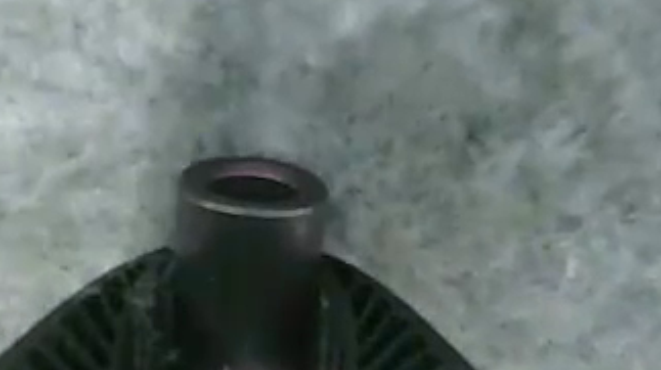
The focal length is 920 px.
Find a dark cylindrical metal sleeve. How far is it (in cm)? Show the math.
Pixel: (246, 279)
Edges: (174, 306), (317, 315)
Apparent span = sqrt((317 - 174)**2 + (315 - 306)**2) = 143 px
Actual span ~ 1.8 cm
Distance from the camera = focal length * actual span / apparent span = 920 * 1.8 / 143 = 11.6 cm
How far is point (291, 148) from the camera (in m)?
0.12
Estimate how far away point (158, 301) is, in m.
0.11
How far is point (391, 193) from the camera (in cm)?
12.3
